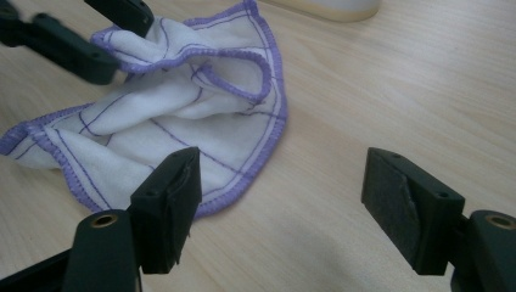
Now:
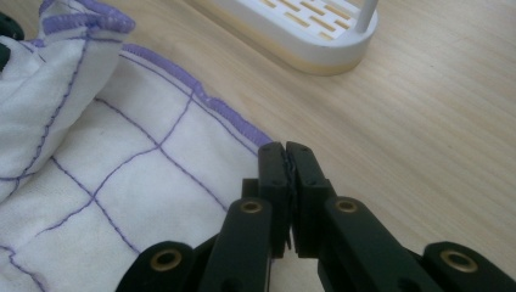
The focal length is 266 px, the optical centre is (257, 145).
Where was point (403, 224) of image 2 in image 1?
[434, 92]
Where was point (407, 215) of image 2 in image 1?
[435, 87]
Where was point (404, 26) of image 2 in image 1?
out of view
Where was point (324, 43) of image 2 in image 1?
out of view
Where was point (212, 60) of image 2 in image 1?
[271, 23]
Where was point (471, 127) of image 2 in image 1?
[470, 36]
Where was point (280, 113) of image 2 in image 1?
[329, 45]
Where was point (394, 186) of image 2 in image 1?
[422, 73]
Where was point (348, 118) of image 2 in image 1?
[378, 42]
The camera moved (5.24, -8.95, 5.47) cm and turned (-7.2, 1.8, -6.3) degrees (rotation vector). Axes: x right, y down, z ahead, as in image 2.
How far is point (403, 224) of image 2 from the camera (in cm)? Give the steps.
Same point in image 1: (434, 92)
Lens distortion: small
With the camera's turn undone = (434, 92) rotated by (7.2, -1.8, 6.3) degrees = (434, 78)
Shift in y = 78 - 224 = -146 px
Pixels from centre = 78 - 145 = -67 px
Depth = (focal length * move down - pixels from centre * move ahead) / shift = (266 * (-8.95) - (-67) * 5.47) / (-146) = (-2380.7 - (-366.49)) / (-146) = -2014.21 / (-146) = 13.8 cm
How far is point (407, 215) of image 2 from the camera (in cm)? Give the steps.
Same point in image 1: (435, 87)
Lens distortion: small
With the camera's turn undone = (435, 87) rotated by (7.2, -1.8, 6.3) degrees = (436, 73)
Shift in y = 73 - 215 = -142 px
Pixels from centre = 73 - 145 = -72 px
Depth = (focal length * move down - pixels from centre * move ahead) / shift = (266 * (-8.95) - (-72) * 5.47) / (-142) = (-2380.7 - (-393.84)) / (-142) = -1986.86 / (-142) = 14.0 cm
